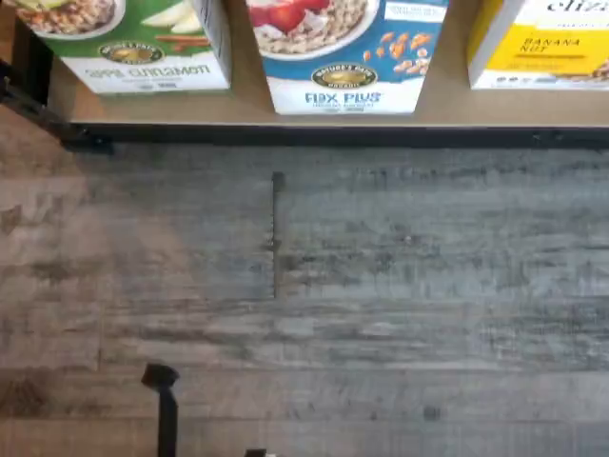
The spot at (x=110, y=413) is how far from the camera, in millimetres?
583

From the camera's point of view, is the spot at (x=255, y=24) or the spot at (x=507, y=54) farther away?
spot at (x=507, y=54)

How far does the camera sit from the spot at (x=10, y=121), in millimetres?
629

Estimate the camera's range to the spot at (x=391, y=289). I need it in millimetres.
578

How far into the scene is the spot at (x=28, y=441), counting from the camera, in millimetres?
585

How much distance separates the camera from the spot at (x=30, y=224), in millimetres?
612

